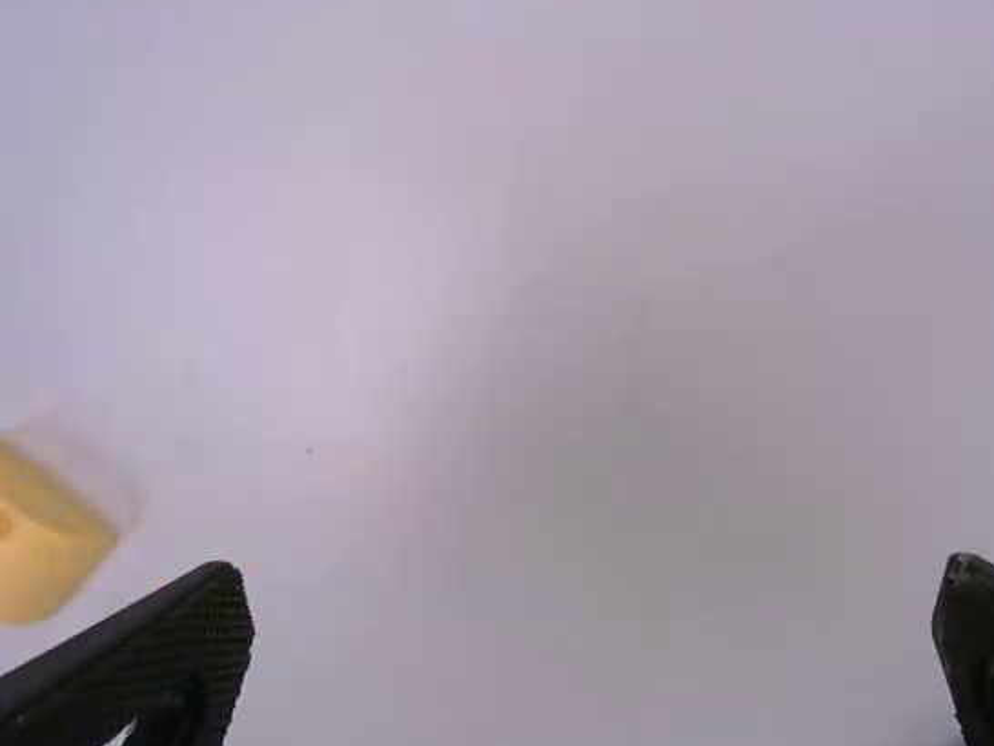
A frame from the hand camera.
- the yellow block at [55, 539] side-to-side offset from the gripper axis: 16cm left
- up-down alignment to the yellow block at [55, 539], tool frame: 7cm down
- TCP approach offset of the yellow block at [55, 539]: 9cm
